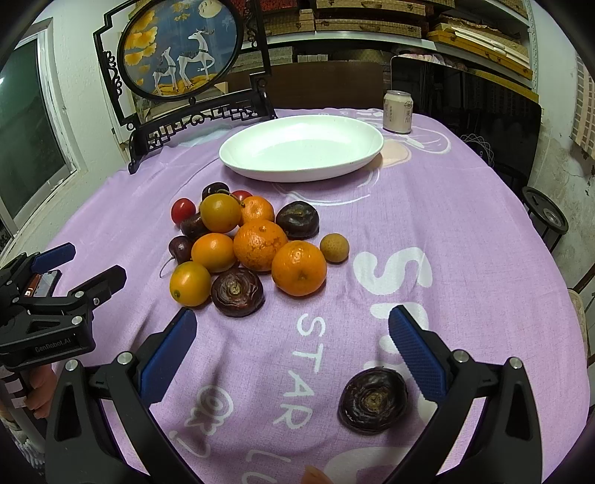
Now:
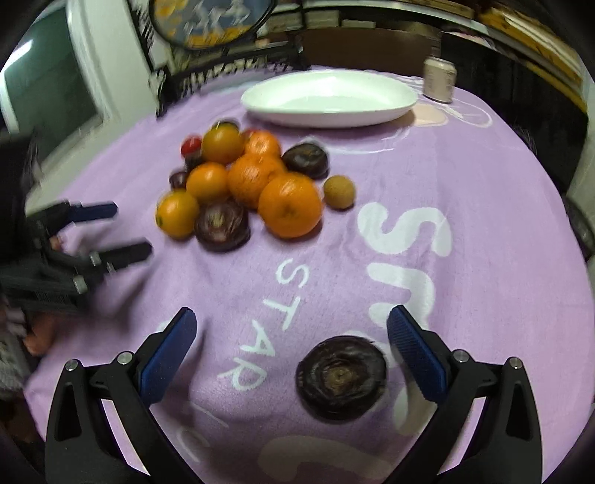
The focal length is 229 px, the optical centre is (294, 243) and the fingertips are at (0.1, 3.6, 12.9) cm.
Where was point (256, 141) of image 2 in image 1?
[250, 206]
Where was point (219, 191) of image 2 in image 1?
[227, 258]
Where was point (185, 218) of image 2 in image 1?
[200, 288]
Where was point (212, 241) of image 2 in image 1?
[234, 308]
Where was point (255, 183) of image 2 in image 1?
[263, 251]
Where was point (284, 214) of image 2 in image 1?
[298, 279]
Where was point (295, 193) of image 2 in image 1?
[306, 261]
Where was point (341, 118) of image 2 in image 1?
[321, 172]
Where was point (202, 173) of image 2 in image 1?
[207, 243]
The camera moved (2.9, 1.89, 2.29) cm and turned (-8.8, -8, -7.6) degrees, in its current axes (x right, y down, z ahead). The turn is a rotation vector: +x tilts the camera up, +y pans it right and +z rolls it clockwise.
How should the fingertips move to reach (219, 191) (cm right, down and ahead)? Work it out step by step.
Match in image 1: (227, 258)
Lens distortion: small
Corrected for the turn = (227, 258) rotated by (8.8, 8, 7.6) degrees = (261, 216)
Disparity in x = 261 - 219 = 42 px
Pixels from centre = 261 - 294 = -33 px
Depth = (focal length * move right - pixels from centre * move ahead) / disparity = (229 * 2.9 - (-33) * 2.29) / 42 = (664.1 - (-75.57)) / 42 = 739.67 / 42 = 17.6 cm
Right of the camera ≈ -6.1 cm
Down from the camera ≈ -4.2 cm
Offset = (right, down, depth) - fingertips = (-6.1, -4.2, 17.6) - (0.1, 3.6, 12.9) = (-6.2, -7.8, 4.7) cm
Is that point where the fingertips would close? no
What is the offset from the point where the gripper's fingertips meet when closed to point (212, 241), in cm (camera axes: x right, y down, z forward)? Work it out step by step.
Match in image 1: (234, 308)
Lens distortion: small
Corrected for the turn = (234, 308) rotated by (8.8, 8, 7.6) degrees = (263, 264)
Disparity in x = 263 - 212 = 51 px
Pixels from centre = 263 - 294 = -31 px
Depth = (focal length * move right - pixels from centre * move ahead) / disparity = (229 * 2.9 - (-31) * 2.29) / 51 = (664.1 - (-70.99)) / 51 = 735.09 / 51 = 14.4 cm
Right of the camera ≈ -5.4 cm
Down from the camera ≈ -0.1 cm
Offset = (right, down, depth) - fingertips = (-5.4, -0.1, 14.4) - (0.1, 3.6, 12.9) = (-5.5, -3.7, 1.5) cm
Is that point where the fingertips would close? no
